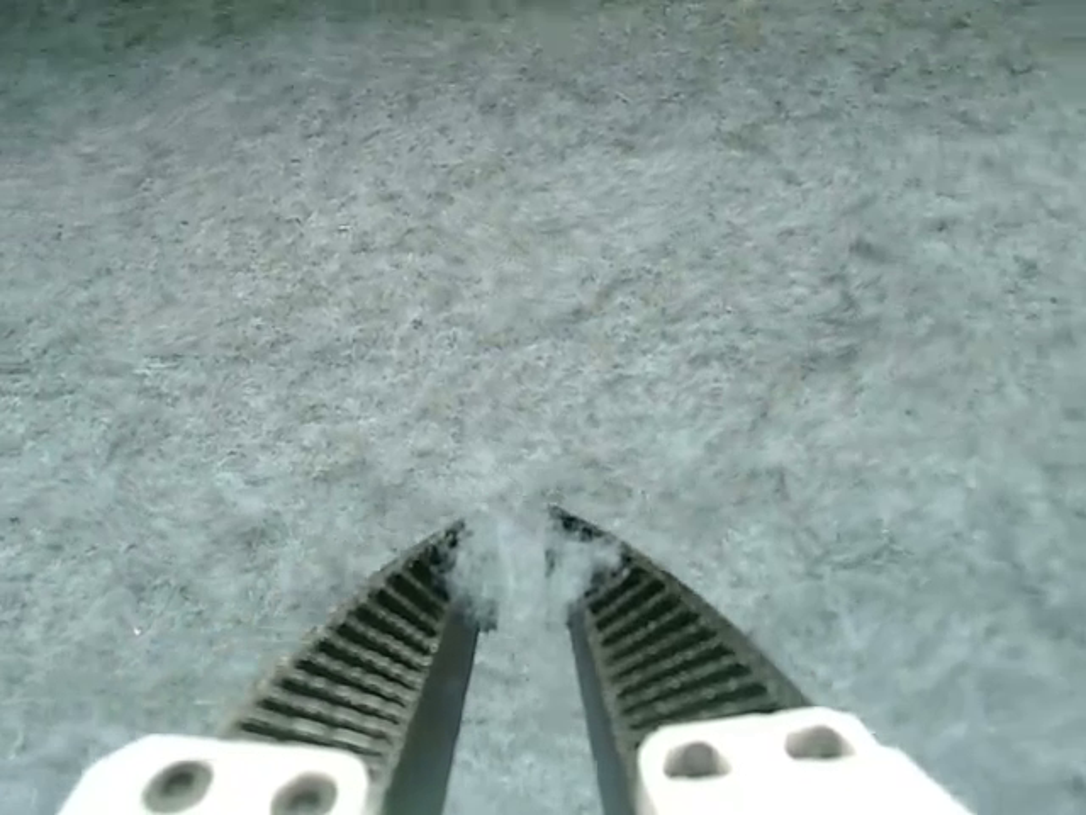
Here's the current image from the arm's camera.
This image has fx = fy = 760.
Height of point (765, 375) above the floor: 0.0 inches.
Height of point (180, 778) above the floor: 3.8 inches.
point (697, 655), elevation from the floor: 3.0 inches.
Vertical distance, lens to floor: 6.9 inches.
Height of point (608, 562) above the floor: 2.4 inches.
